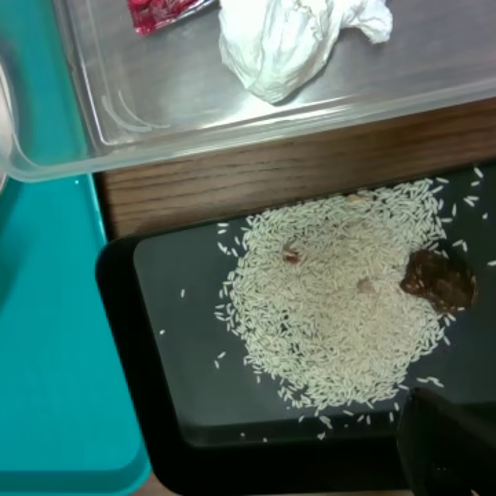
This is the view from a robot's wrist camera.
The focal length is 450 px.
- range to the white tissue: 21.5 centimetres.
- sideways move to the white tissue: Right: 4.3 centimetres.
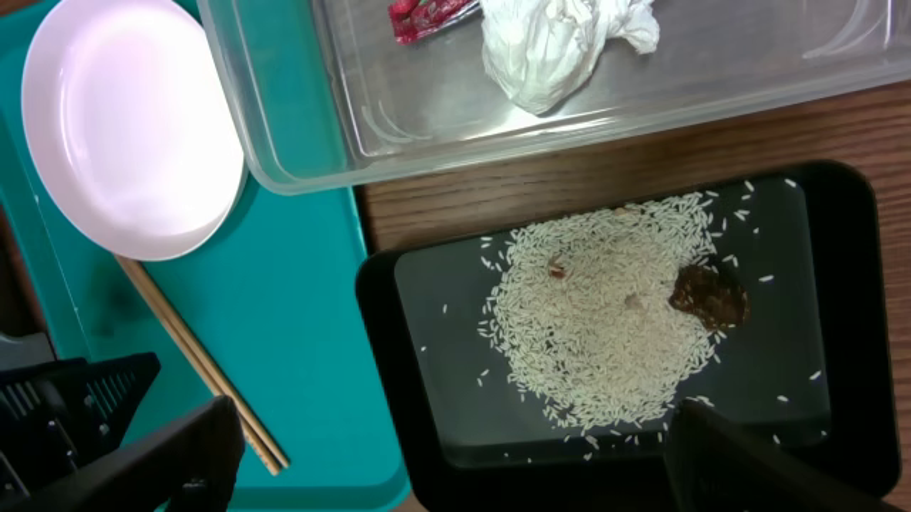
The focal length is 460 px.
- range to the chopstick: 37.0 centimetres.
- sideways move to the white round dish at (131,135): Left: 24.0 centimetres.
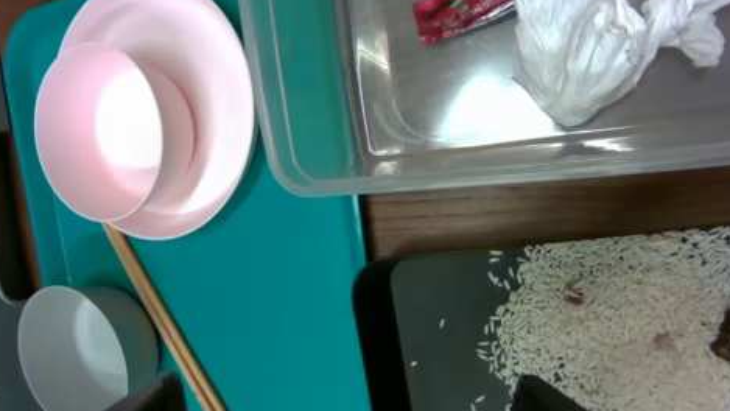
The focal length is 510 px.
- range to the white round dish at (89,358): 43.4 centimetres.
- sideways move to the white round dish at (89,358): Left: 22.4 centimetres.
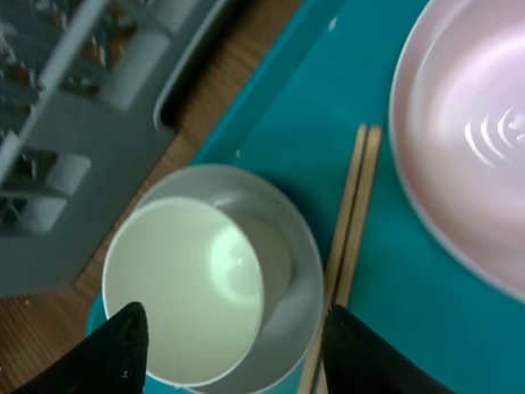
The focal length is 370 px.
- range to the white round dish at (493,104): 18.3 centimetres.
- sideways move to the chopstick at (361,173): Right: 7.1 centimetres.
